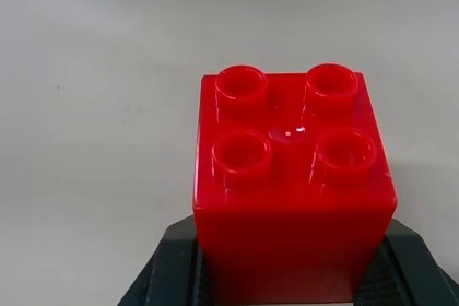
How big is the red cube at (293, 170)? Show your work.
Physical span ≈ 4.6 cm
Endpoints: (292, 73), (296, 301)
Apparent span = sqrt((296 - 292)^2 + (301 - 73)^2) = 228 px
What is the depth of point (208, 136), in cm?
7.7
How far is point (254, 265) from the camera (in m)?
0.077
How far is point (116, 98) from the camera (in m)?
0.132
